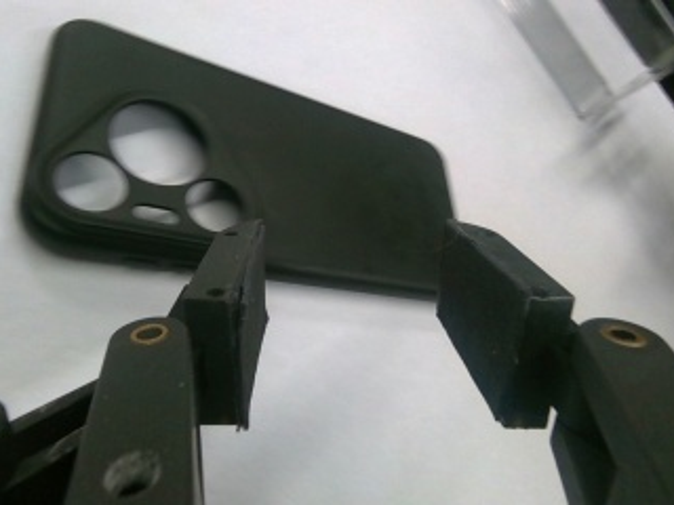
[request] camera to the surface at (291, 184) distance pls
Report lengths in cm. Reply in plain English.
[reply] From where the picture was taken, the surface at (291, 184) is about 16.2cm away.
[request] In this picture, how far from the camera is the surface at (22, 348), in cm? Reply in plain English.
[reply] Relative to the camera, the surface at (22, 348) sits at a depth of 10.8cm.
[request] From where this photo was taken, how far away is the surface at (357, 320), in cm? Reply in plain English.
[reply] Along the camera's viewing axis, the surface at (357, 320) is 17.0cm out.
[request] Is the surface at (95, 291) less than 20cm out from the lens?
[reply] Yes
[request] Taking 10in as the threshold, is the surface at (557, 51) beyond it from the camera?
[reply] Yes
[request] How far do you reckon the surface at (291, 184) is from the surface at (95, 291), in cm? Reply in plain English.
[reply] The surface at (291, 184) and the surface at (95, 291) sit about 7.3cm from each other.
